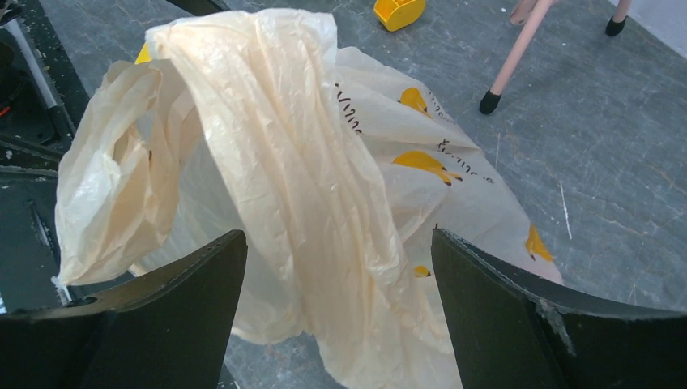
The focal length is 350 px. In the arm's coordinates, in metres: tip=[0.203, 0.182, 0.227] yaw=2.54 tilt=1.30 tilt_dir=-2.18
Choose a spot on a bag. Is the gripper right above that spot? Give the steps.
Bag: at (327, 168)
Where the gripper would land: (339, 236)
Error right in the picture ≈ -0.005 m
Error up in the picture ≈ 0.015 m
Picture right, in the arm's axes = (cos(yaw), sin(yaw)) = (cos(2.54), sin(2.54)) = (-0.824, 0.566)
Picture up, in the arm's axes = (-sin(yaw), cos(yaw)) = (-0.566, -0.824)
Move = error right * picture right + error up * picture up = -0.005 * (-0.824, 0.566) + 0.015 * (-0.566, -0.824) = (-0.004, -0.015) m
Goal = tip + move = (0.203, 0.182) + (-0.004, -0.015) = (0.199, 0.167) m
Length of the move = sqrt((-0.004)^2 + (-0.015)^2) = 0.016 m
Lined up (within 0.02 m)? 0.016 < 0.02, so yes
